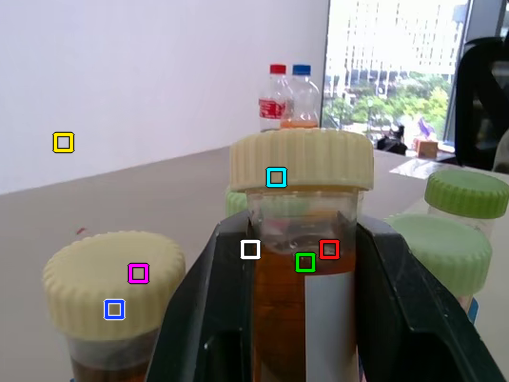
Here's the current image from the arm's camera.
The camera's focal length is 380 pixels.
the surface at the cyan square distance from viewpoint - 8 cm.
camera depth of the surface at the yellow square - 55 cm.
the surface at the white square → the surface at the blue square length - 3 cm.
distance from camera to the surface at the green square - 8 cm.
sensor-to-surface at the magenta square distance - 9 cm.
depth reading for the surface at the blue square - 8 cm.
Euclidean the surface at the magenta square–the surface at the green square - 4 cm.
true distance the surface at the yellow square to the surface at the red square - 56 cm.
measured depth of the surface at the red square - 8 cm.
